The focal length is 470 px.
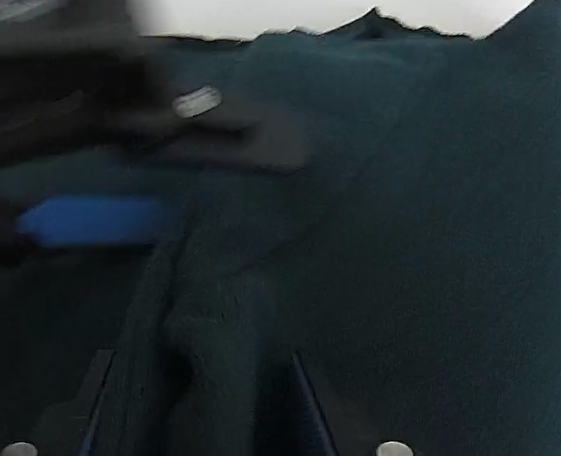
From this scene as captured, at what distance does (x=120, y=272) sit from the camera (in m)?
0.169

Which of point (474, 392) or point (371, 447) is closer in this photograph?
point (371, 447)

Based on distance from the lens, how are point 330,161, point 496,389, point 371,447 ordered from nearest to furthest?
1. point 371,447
2. point 496,389
3. point 330,161

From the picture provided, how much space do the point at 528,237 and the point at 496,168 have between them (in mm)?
27

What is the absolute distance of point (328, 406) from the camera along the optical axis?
0.096 m

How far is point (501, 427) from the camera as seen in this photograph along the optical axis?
117 millimetres

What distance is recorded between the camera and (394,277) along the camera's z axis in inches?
5.59

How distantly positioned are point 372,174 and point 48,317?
0.429ft

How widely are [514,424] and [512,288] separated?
0.041m

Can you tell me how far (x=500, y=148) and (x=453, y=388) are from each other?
0.287 feet

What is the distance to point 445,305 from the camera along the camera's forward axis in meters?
0.136

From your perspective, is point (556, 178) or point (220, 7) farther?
point (220, 7)

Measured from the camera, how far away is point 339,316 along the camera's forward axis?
0.138 meters

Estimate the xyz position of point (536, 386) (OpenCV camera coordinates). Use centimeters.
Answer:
(7.6, 4.4, 12.0)

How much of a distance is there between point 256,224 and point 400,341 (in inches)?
2.26

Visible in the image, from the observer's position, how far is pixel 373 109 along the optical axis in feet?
0.575

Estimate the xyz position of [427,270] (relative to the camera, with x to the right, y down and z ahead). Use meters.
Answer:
(0.045, 0.012, 0.142)

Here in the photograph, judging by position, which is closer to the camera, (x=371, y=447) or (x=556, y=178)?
(x=371, y=447)

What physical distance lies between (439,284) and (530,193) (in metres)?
0.050

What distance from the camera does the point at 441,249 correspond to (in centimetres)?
14.4

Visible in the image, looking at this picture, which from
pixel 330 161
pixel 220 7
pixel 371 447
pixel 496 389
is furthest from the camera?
pixel 220 7

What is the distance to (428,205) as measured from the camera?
15.3cm

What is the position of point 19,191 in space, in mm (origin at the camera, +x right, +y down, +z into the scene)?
(-119, -18, 196)
